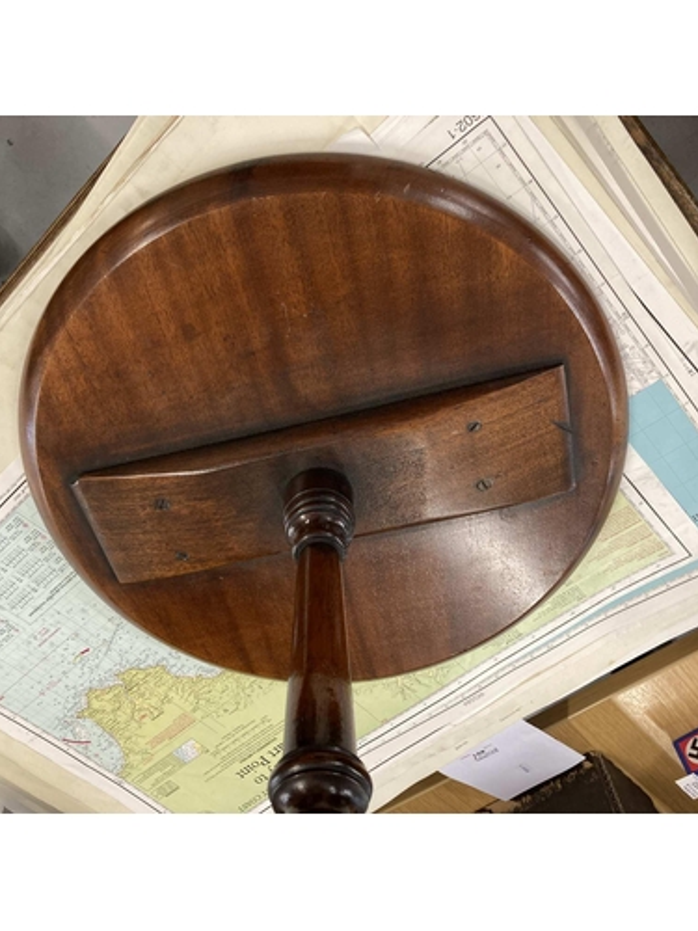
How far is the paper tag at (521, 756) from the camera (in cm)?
90.4
